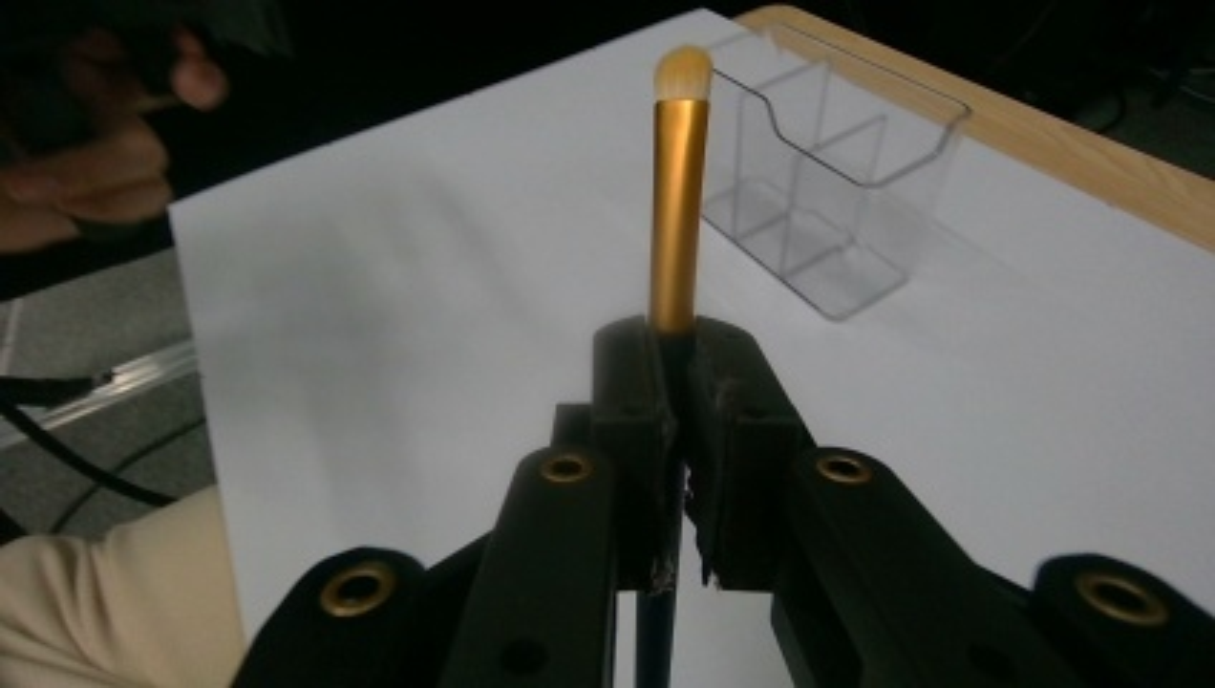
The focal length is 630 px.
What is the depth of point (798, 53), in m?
0.334
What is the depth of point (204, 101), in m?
0.253
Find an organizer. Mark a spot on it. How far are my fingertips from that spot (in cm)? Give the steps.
Where the fingertips would meet: pixel (655, 380), depth ≈ 11.2 cm
Organizer: pixel (792, 96), depth ≈ 32.7 cm
Ahead = object depth − fingertip depth = 32.7 − 11.2 = 21.5 cm
Right of the fingertips ≈ 8.9 cm
Down from the fingertips ≈ -13.7 cm
Distance = √(ahead² + right² + down²) = √(21.5² + 8.9² + (-13.7)²) = 27.0 cm
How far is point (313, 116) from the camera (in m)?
1.202
